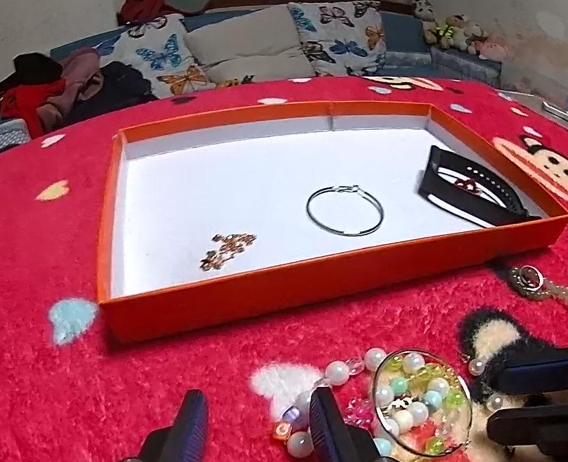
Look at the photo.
Query: The spot at (25,131) closer than 220 cm to the lens?
Result: yep
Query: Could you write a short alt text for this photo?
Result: A shallow box with a white interior holds a few pieces of jewelry and a black wristband on a bright red patterned blanket.
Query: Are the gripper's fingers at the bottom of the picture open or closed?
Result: The gripper is open, with a clear gap between its two dark fingers.
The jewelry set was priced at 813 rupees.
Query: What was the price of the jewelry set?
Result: 813 rupees
Query: Determine whether the orange tray at (318,284) is positioned at a distance of less than 30 cm from the camera.
Result: yep
Query: What's the depth to the red cartoon-monkey blanket at (25,366)?
Result: 13.3 cm
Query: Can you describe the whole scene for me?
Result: An orange-edged box sits on a fuzzy red blanket with cartoon designs, holding a hoop, a small gold-toned piece and a black wristband. Colorful beads and another ring-shaped item lie in front of it near dark gripper fingers. Behind are butterfly-patterned cushions, a pile of clothes and some stuffed toys.
